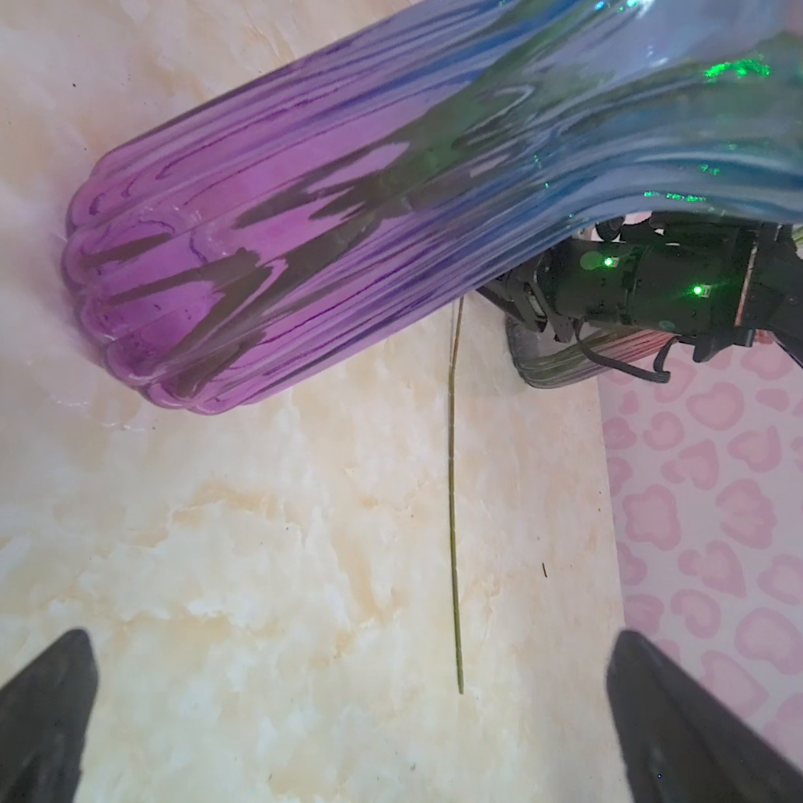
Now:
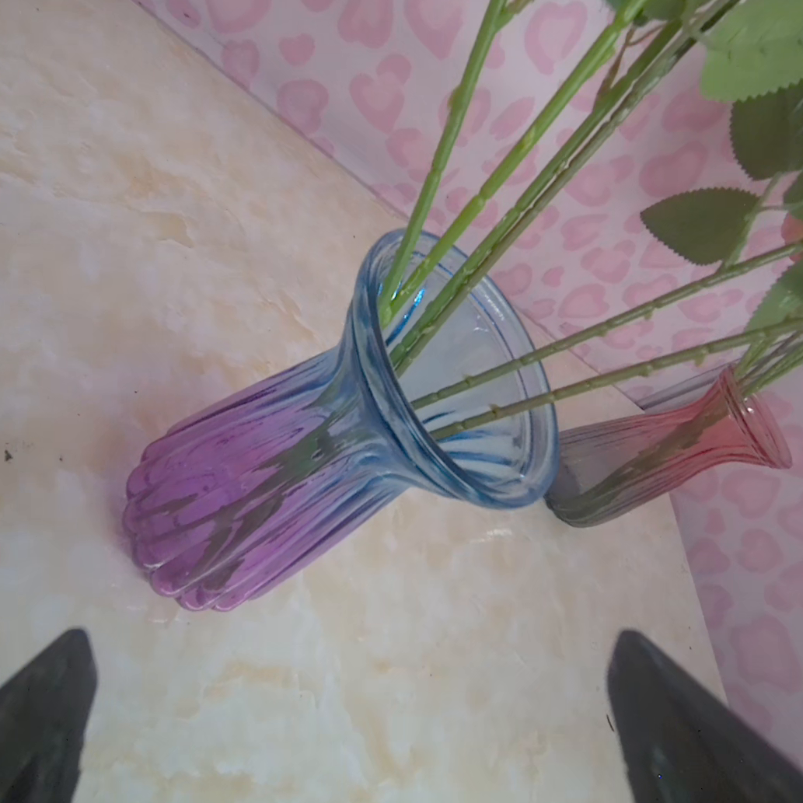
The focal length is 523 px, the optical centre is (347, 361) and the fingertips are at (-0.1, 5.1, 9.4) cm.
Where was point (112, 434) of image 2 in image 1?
[36, 136]
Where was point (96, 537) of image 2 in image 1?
[14, 284]
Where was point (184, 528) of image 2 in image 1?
[150, 289]
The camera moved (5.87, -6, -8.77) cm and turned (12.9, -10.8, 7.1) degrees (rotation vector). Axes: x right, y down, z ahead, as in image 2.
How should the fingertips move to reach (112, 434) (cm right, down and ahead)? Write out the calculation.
Match in image 1: (36, 136)
Lens distortion: small, but non-square pixels can throw off triangulation
Depth ~ 31.7 cm
Right of the camera ~ -14.2 cm
Down from the camera ~ 4.2 cm
Offset = (right, down, depth) - fingertips = (-14.2, 4.2, 31.7) - (-0.1, 5.1, 9.4) = (-14.1, -0.9, 22.3) cm
Is that point where the fingertips would close? no
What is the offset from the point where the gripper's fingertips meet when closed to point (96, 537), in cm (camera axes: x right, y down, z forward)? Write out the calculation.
Match in image 1: (14, 284)
Lens distortion: small, but non-square pixels can throw off triangulation
Depth ~ 28.8 cm
Right of the camera ~ -13.8 cm
Down from the camera ~ 9.1 cm
Offset = (right, down, depth) - fingertips = (-13.8, 9.1, 28.8) - (-0.1, 5.1, 9.4) = (-13.7, 4.0, 19.4) cm
Is that point where the fingertips would close? no
